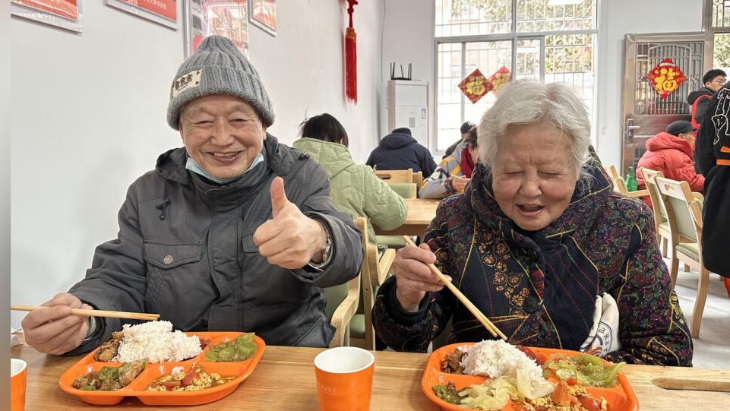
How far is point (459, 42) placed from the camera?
7.21 m

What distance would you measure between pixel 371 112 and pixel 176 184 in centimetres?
543

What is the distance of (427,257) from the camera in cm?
107

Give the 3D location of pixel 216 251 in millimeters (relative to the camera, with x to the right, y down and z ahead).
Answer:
(-363, 110, 1276)

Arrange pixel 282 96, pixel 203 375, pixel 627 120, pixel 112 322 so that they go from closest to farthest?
1. pixel 203 375
2. pixel 112 322
3. pixel 282 96
4. pixel 627 120

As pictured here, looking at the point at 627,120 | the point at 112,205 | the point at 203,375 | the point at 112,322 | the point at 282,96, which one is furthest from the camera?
the point at 627,120

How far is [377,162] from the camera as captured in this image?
4.70 meters

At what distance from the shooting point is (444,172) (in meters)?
3.58

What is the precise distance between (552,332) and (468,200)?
0.38 meters

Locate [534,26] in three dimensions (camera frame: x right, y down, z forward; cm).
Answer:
(236, -250, 706)

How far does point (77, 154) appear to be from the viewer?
4.52 ft

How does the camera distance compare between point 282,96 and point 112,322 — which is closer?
point 112,322

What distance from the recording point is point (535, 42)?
7081 millimetres

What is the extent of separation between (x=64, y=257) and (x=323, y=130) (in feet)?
4.73

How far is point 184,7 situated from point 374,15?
16.4 ft

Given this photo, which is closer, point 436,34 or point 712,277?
point 712,277

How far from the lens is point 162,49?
1.82 metres

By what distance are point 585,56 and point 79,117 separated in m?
6.94

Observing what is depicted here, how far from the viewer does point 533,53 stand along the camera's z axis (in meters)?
7.12

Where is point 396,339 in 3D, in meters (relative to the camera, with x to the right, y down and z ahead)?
(0.08, 0.32, 1.27)

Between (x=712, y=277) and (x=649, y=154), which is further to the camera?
(x=649, y=154)

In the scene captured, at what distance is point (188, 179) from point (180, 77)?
0.26 m

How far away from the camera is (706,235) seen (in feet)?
5.89
